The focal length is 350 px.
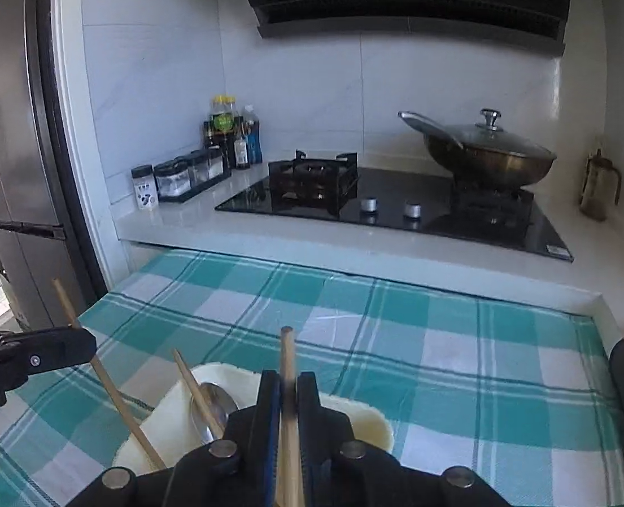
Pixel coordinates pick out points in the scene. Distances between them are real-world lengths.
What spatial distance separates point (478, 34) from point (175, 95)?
0.866m

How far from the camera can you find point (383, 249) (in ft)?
1.864

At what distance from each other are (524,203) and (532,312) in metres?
0.283

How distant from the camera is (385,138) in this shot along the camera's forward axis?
3.380 feet

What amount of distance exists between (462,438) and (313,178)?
646mm

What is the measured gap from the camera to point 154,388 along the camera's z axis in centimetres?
37.8

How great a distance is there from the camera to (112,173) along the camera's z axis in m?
0.725

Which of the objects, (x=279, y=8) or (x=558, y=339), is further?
(x=279, y=8)

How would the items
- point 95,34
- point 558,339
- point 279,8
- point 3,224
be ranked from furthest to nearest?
point 3,224 → point 279,8 → point 95,34 → point 558,339

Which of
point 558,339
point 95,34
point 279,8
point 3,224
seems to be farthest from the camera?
point 3,224

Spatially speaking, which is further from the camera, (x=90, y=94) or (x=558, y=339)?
(x=90, y=94)

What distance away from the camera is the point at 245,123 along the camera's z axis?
1.056 meters

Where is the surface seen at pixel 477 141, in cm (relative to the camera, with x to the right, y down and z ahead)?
(32.2, -22.2, 59.7)

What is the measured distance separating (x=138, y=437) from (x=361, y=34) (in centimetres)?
110.2

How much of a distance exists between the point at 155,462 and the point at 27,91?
0.939 m

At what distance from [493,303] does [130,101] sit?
912mm

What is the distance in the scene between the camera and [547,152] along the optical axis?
60.7 centimetres

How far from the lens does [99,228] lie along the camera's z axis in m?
0.713

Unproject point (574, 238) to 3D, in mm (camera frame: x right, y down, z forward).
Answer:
(589, -51, 614)

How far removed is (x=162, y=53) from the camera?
800 mm

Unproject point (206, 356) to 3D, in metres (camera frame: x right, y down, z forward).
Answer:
(-0.139, 0.136, 0.431)

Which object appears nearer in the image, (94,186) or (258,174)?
(94,186)

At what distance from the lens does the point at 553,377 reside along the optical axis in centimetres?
36.2
